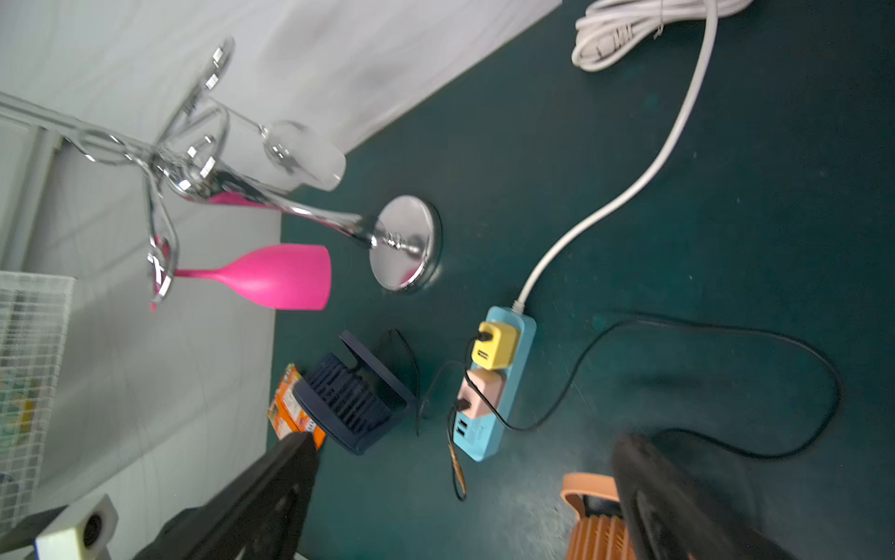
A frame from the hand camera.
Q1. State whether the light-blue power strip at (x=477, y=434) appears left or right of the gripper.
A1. Right.

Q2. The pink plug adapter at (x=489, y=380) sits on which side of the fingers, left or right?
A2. Right.

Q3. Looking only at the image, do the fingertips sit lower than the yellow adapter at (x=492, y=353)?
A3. Yes.

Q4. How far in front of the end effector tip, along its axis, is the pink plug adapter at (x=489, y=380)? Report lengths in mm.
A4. About 188 mm.

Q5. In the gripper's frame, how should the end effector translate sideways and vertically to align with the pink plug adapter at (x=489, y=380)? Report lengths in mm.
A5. Right by 39 mm and down by 151 mm.

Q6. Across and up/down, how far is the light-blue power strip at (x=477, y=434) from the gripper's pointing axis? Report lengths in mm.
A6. Right by 27 mm and down by 219 mm.

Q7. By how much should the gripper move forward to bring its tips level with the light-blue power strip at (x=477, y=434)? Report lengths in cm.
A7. About 18.0 cm.

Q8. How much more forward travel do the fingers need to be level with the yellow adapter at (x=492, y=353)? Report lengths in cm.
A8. About 19.0 cm.

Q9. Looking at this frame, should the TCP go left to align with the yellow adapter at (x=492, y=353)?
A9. No.

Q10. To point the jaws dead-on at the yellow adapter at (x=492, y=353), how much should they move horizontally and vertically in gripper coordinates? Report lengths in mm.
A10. Right by 40 mm and down by 119 mm.

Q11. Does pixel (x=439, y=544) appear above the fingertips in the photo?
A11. No.

